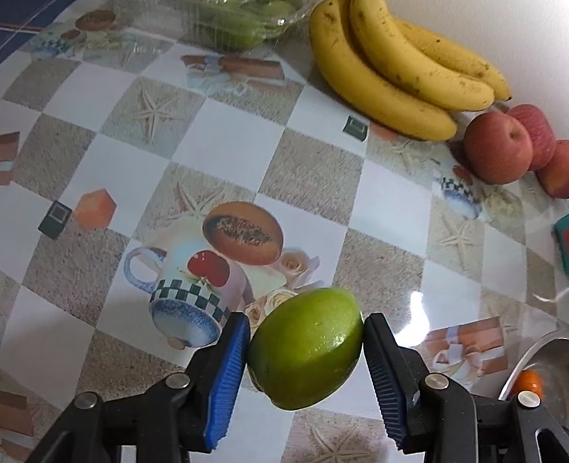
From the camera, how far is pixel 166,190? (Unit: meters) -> About 0.205m
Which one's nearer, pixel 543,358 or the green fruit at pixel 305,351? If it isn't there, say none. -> The green fruit at pixel 305,351
